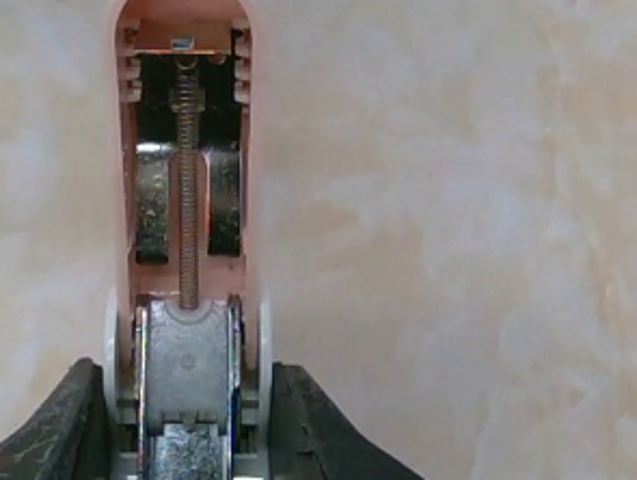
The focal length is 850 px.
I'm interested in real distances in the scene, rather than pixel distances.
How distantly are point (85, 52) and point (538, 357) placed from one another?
0.147 metres

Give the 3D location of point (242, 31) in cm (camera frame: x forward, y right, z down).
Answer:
(11.2, -1.0, -2.7)

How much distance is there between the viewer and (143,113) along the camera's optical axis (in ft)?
0.384

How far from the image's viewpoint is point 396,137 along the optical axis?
0.236 m

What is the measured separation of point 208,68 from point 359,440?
52mm

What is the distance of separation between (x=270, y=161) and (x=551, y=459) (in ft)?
0.368

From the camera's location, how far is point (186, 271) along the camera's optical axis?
0.129m

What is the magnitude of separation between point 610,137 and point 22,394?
18.2 centimetres

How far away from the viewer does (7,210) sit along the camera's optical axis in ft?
0.644

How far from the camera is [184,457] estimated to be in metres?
0.121

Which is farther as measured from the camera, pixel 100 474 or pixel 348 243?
pixel 348 243

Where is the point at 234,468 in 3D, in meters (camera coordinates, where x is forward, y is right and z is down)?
(0.123, -0.013, 0.034)

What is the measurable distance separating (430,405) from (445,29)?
0.345 ft

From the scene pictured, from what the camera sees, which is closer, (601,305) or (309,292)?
(309,292)

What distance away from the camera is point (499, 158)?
0.247 metres

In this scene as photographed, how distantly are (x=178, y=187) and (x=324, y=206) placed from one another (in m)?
0.104

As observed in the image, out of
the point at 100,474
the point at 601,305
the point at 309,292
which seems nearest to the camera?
the point at 100,474

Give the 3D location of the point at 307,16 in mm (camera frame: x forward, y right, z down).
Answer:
(232, -3, -60)

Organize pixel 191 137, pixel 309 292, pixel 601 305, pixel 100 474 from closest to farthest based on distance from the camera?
pixel 100 474
pixel 191 137
pixel 309 292
pixel 601 305

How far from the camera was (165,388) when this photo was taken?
4.99 inches

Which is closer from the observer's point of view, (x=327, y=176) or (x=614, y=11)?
(x=327, y=176)

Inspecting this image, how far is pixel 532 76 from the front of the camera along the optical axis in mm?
254

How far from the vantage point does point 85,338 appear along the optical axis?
199 mm
